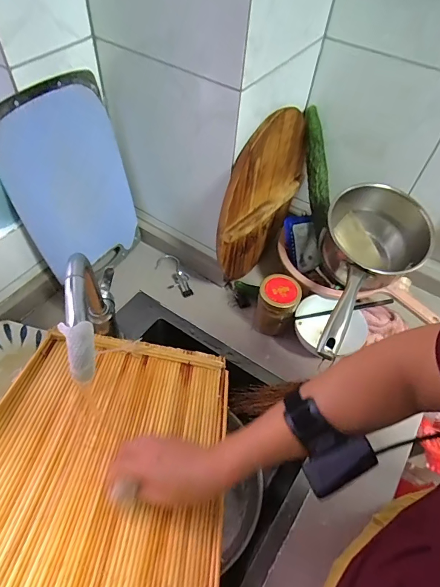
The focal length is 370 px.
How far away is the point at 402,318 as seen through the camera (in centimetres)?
69.4

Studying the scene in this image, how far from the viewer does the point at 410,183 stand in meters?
0.83

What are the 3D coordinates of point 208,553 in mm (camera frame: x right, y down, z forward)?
(-14, 307, 428)

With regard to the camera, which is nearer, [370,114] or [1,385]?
[1,385]

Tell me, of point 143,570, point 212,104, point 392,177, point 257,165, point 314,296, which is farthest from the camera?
point 392,177

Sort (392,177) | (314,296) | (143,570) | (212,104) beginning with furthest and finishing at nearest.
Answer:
(392,177)
(314,296)
(212,104)
(143,570)

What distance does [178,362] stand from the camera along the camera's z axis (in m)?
0.60

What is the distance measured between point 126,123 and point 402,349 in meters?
0.54

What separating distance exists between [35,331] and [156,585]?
436mm

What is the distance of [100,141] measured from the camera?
63.6 cm

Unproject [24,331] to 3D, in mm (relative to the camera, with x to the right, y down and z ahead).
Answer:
(-344, 67, 640)

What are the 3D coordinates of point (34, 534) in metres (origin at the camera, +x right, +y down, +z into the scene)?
(-0.209, 0.270, 0.400)

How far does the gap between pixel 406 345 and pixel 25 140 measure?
22.34 inches

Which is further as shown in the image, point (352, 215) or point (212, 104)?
point (352, 215)

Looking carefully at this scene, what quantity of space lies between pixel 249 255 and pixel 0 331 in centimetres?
47.2

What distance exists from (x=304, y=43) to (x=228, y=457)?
26.88 inches

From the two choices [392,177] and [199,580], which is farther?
[392,177]

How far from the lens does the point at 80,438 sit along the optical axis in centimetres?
48.9

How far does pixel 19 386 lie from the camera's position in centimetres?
51.3

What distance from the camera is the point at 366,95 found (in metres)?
0.79

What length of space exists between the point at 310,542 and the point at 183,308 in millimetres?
431

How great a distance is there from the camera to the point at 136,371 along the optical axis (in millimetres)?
577

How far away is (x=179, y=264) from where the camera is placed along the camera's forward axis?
0.80m
